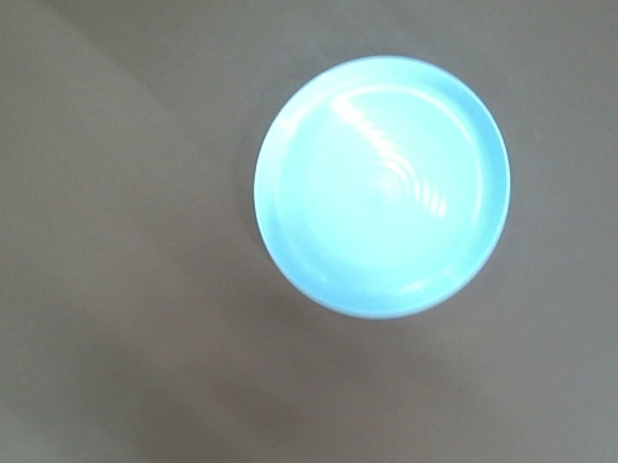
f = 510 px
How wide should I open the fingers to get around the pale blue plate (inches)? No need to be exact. 7
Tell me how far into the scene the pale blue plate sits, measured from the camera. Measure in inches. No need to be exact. 15
